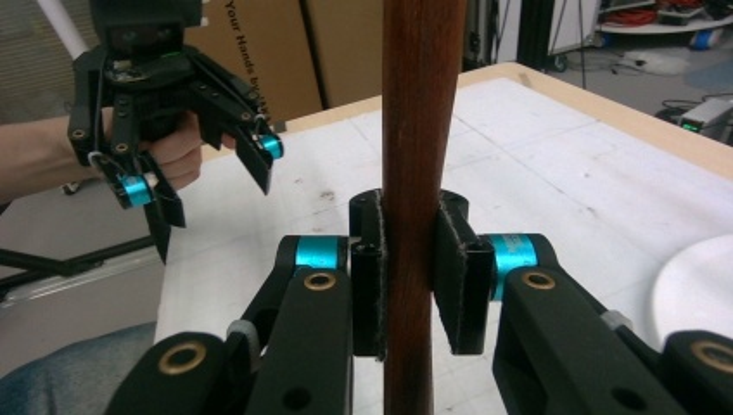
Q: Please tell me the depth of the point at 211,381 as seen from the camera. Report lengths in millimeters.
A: Roughly 50 mm
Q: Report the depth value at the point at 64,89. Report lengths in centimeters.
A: Roughly 195.3 cm
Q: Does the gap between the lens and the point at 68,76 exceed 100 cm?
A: Yes
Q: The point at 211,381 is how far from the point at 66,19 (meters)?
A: Roughly 2.333 m
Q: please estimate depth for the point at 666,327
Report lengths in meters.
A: Roughly 0.224 m
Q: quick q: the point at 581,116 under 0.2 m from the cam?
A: No
